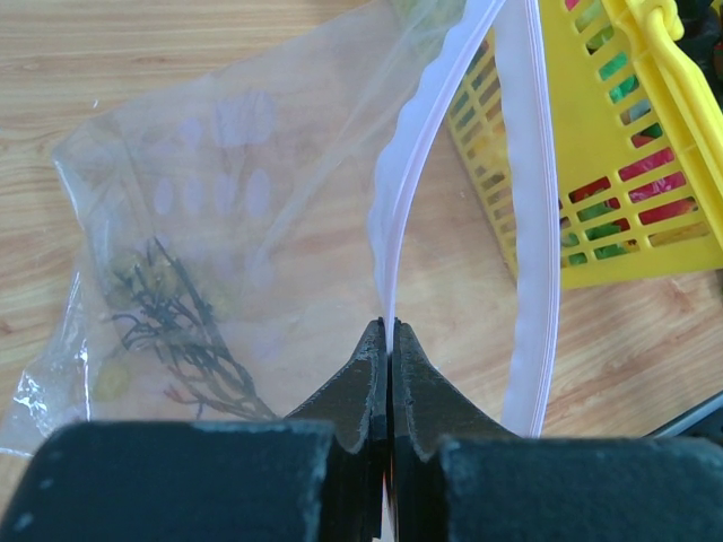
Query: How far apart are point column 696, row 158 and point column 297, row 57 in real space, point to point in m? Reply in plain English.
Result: A string stretched from point column 696, row 158 to point column 297, row 57 would measure 0.333 metres.
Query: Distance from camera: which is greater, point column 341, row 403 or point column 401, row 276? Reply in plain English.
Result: Of point column 341, row 403 and point column 401, row 276, the more distant from the viewpoint is point column 401, row 276.
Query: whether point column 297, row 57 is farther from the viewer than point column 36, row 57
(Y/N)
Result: Y
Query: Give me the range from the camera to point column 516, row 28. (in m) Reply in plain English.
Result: From the viewpoint of this photo, point column 516, row 28 is 0.136 metres away.
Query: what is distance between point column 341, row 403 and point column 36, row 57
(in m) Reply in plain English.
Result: The straight-line distance between point column 341, row 403 and point column 36, row 57 is 0.413 metres.
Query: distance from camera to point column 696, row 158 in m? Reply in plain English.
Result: Looking through the camera, point column 696, row 158 is about 0.242 metres away.
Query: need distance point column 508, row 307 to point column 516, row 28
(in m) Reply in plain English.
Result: Measured in 3D, the distance from point column 508, row 307 to point column 516, row 28 is 0.343 metres.
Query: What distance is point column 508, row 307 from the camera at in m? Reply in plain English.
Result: The estimated depth of point column 508, row 307 from the camera is 0.449 metres.
